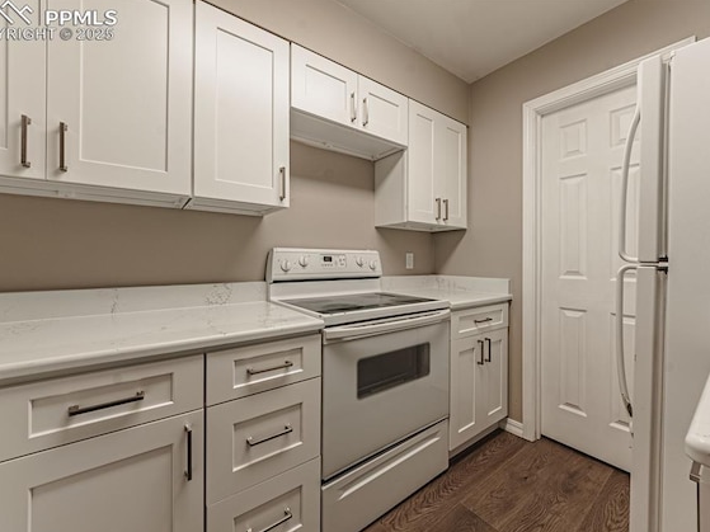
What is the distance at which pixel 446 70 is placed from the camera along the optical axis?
95.9 inches

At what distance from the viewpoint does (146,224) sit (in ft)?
4.94

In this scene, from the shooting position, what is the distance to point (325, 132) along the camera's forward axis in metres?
1.93

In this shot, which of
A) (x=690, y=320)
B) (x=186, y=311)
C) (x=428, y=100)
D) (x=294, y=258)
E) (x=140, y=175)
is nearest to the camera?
(x=690, y=320)

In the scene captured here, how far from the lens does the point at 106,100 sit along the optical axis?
117 cm

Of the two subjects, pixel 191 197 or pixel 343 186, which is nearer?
pixel 191 197

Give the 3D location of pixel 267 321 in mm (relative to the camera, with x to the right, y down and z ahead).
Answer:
(-335, 216, 1294)

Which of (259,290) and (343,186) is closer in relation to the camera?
(259,290)

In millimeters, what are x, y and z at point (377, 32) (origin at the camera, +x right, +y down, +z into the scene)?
(143, -1431, 2049)

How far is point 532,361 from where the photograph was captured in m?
2.19

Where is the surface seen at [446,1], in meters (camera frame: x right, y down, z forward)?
(0.51, -1.46, 1.84)

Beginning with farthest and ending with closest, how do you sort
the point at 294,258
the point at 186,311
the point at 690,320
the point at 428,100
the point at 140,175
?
the point at 428,100 > the point at 294,258 > the point at 186,311 > the point at 140,175 > the point at 690,320

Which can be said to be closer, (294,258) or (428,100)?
(294,258)

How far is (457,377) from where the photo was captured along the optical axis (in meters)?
1.93

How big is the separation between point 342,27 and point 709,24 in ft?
5.81

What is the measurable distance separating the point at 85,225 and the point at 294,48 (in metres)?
1.21

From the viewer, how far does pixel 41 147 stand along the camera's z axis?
1073mm

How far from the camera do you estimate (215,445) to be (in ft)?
3.58

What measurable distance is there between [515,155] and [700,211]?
158 cm

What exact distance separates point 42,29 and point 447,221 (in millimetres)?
2144

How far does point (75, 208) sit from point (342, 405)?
52.1 inches

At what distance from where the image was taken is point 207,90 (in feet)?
4.49

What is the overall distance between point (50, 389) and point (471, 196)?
252 centimetres
